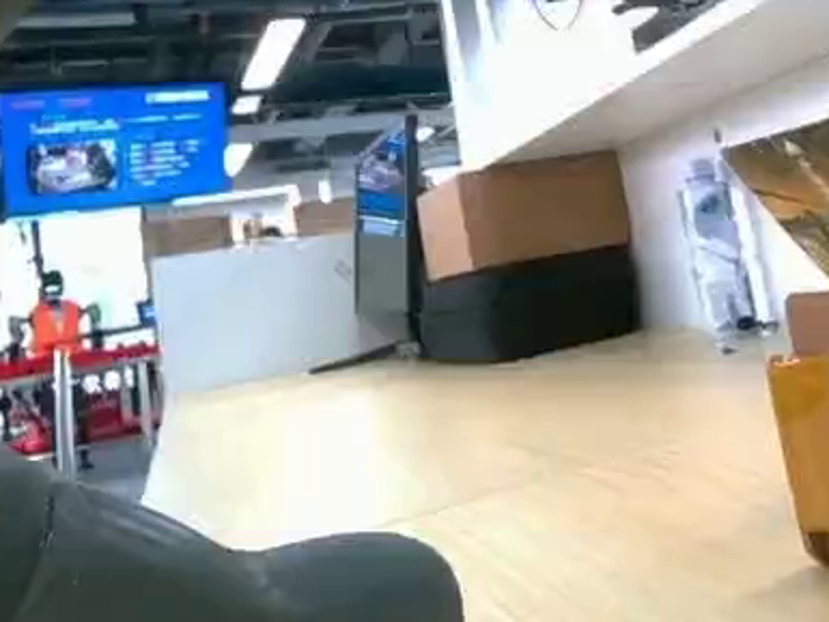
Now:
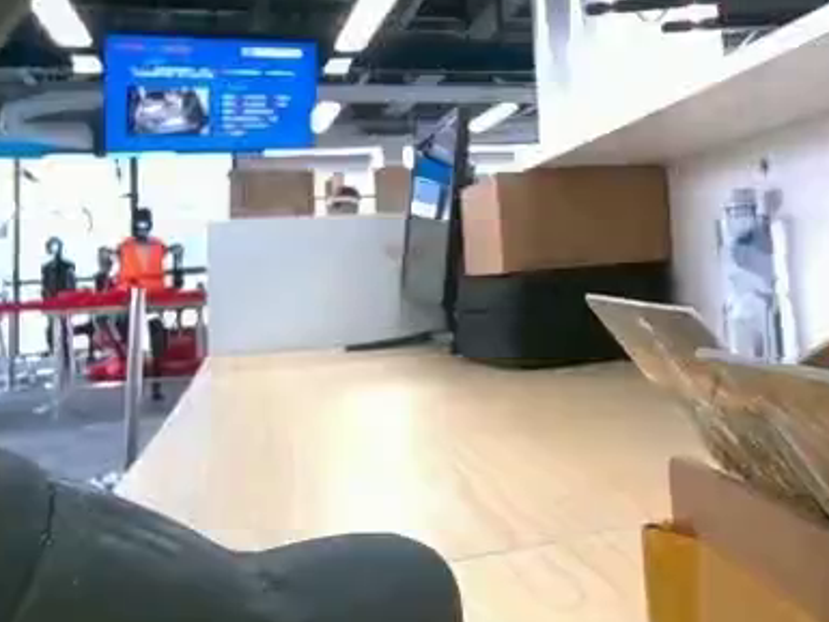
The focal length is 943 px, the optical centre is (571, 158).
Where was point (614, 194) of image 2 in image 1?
[572, 181]
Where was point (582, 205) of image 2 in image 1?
[541, 197]
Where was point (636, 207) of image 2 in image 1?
[594, 192]
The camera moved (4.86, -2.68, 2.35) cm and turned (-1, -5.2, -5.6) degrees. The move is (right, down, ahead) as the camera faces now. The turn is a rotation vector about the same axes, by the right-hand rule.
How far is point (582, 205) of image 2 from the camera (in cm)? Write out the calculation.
Same point in image 1: (541, 197)
Lens distortion: small
Corrected for the turn = (541, 197) rotated by (1, 5.2, 5.6) degrees = (624, 182)
Disparity in x = 624 − 582 = 42 px
Pixels from centre = 624 − 571 = 53 px
Depth = (focal length × move right − pixels from centre × move ahead) ÷ disparity = (943 × 4.86 − 53 × 2.35) ÷ 42 = (4582.98 − 124.55) ÷ 42 = 4458.43 ÷ 42 = 106.2 cm
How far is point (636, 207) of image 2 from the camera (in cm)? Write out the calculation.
Same point in image 1: (594, 192)
Lens distortion: small
Corrected for the turn = (594, 192) rotated by (1, 5.2, 5.6) degrees = (677, 182)
Disparity in x = 677 − 636 = 41 px
Pixels from centre = 677 − 571 = 106 px
Depth = (focal length × move right − pixels from centre × move ahead) ÷ disparity = (943 × 4.86 − 106 × 2.35) ÷ 41 = (4582.98 − 249.1) ÷ 41 = 4333.88 ÷ 41 = 105.7 cm
